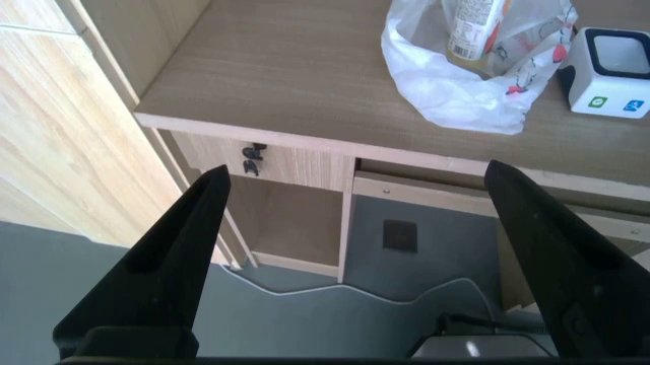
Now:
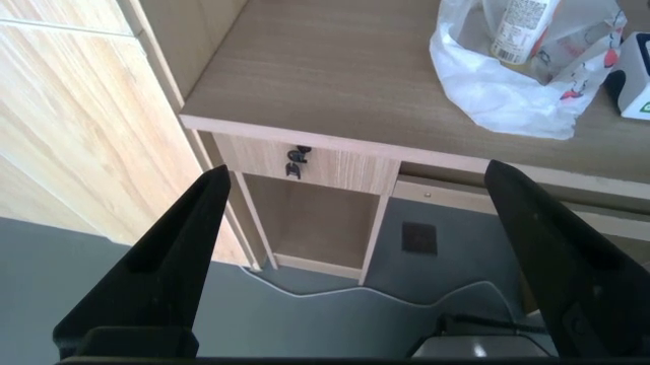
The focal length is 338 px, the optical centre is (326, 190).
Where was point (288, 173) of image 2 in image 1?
[247, 171]
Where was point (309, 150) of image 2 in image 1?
[264, 147]
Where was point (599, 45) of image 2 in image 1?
[550, 40]
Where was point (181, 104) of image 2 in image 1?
[136, 103]
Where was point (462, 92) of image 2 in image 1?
[412, 88]
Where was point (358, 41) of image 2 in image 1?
[317, 38]
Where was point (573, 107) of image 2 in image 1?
[519, 102]
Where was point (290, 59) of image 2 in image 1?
[249, 57]
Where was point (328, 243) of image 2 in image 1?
[306, 241]
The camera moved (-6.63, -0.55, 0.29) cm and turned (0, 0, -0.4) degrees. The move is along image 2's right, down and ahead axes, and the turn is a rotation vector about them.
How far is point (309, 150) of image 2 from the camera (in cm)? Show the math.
Same point in image 1: (264, 147)
Lens distortion: small
Without the rotation = (264, 147) rotated by (0, 0, 0.4) degrees = (264, 147)
Disparity in x = 264 - 309 = -45 px
Pixels from centre = 264 - 326 = -62 px
Depth = (focal length * move right - pixels from centre * move ahead) / disparity = (338 * (-6.63) - (-62) * 0.29) / (-45) = (-2240.94 - (-17.98)) / (-45) = -2222.96 / (-45) = 49.4 cm
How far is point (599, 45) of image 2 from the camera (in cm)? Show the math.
Same point in image 1: (550, 40)
Lens distortion: small
Without the rotation = (550, 40) rotated by (0, 0, 0.4) degrees = (551, 42)
Disparity in x = 551 - 599 = -48 px
Pixels from centre = 551 - 326 = 225 px
Depth = (focal length * move right - pixels from centre * move ahead) / disparity = (338 * (-6.63) - 225 * 0.29) / (-48) = (-2240.94 - 65.25) / (-48) = -2306.19 / (-48) = 48.0 cm
